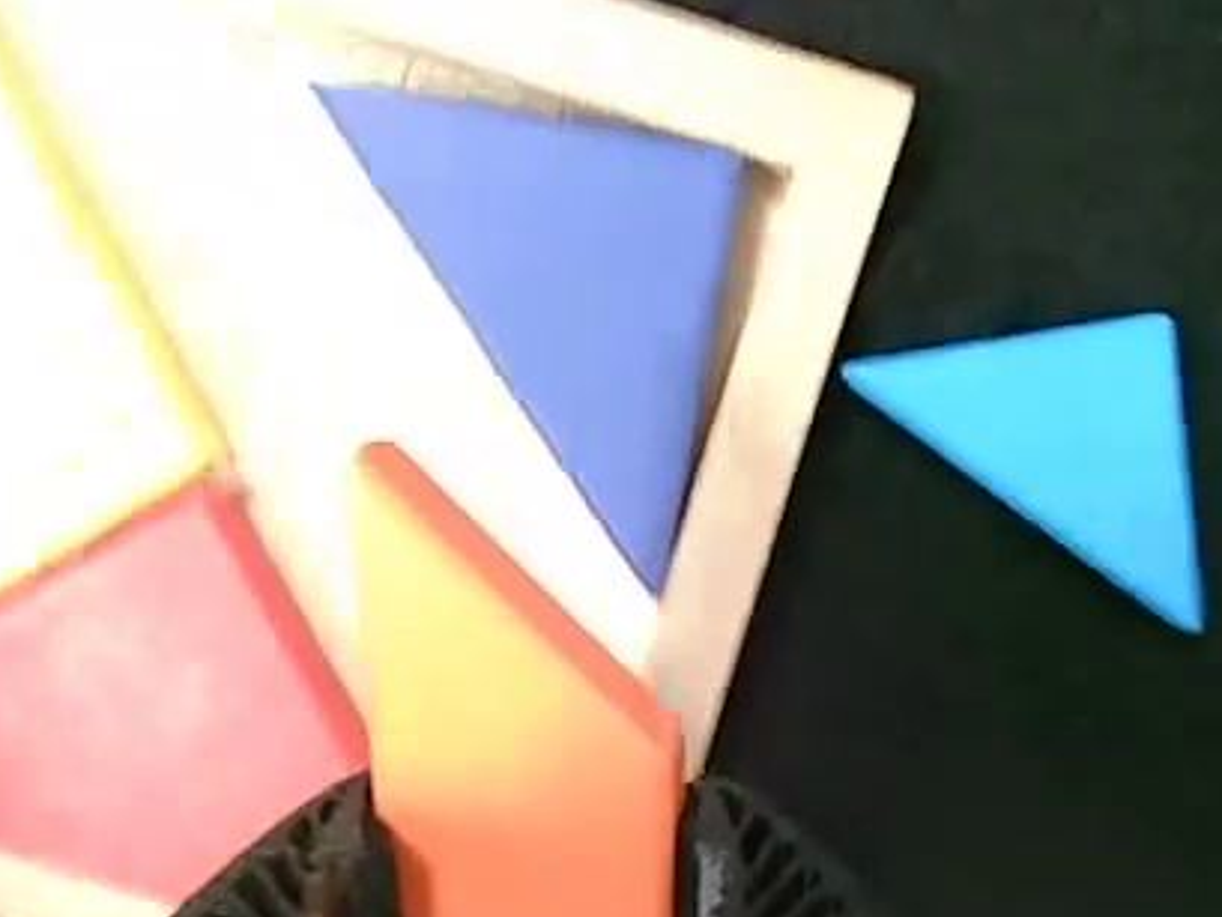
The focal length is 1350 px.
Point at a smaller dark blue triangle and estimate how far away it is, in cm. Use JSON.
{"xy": [551, 276], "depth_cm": 14.6}
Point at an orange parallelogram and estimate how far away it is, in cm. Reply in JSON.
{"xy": [512, 730], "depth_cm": 12.5}
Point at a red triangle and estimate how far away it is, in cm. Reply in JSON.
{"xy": [40, 712], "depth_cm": 16.4}
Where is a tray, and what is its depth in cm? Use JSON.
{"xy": [808, 333], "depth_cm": 14.6}
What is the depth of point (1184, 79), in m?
0.143
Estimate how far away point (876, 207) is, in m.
0.148
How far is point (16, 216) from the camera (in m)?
0.154
